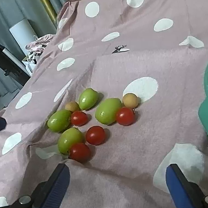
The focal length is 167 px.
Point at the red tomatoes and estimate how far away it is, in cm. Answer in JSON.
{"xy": [95, 135], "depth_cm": 24.3}
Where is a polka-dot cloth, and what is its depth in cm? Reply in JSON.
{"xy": [118, 207], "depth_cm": 15.7}
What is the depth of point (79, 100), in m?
0.34
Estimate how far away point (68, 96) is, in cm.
33.9
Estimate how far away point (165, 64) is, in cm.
31.0
